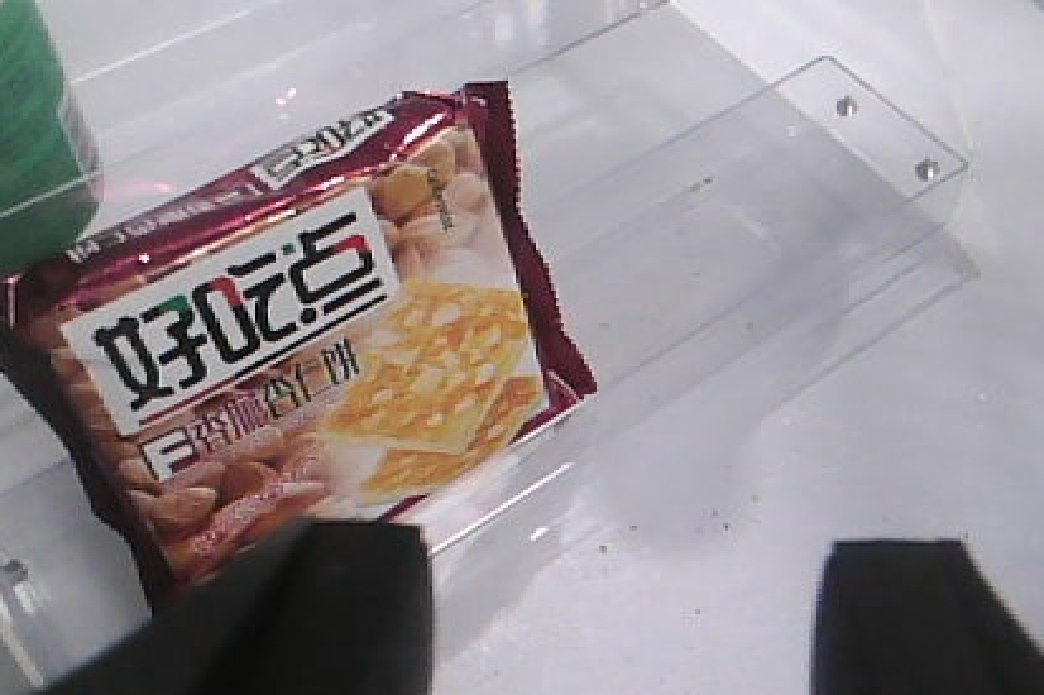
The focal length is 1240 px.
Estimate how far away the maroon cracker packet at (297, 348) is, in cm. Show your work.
Physical size ≈ 13.5 cm
Opposite edges: (72, 453), (530, 241)
Size in pixels = √((530 − 72)² + (453 − 241)²) = 505 px
Distance from the camera = focal length × physical size ÷ size in pixels = 1240 × 13.5 ÷ 505 = 33.1 cm
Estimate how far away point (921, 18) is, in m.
0.56
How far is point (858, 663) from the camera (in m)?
0.10
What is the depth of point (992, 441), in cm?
42.5
